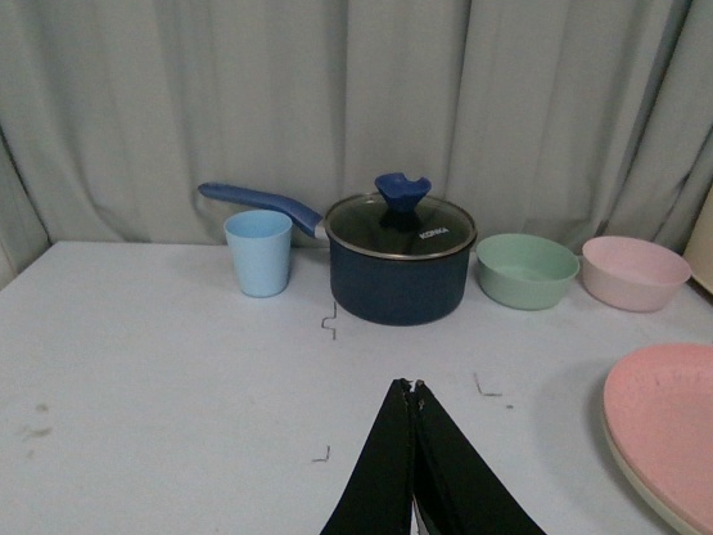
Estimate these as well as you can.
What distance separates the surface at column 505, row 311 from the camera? approximately 59.3 centimeters
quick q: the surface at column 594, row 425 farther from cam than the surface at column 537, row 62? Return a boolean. false
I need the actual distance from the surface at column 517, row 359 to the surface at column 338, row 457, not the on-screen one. approximately 21.8 centimeters
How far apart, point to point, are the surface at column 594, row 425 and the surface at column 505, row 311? approximately 17.5 centimeters
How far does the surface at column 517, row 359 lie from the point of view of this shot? approximately 52.3 centimeters
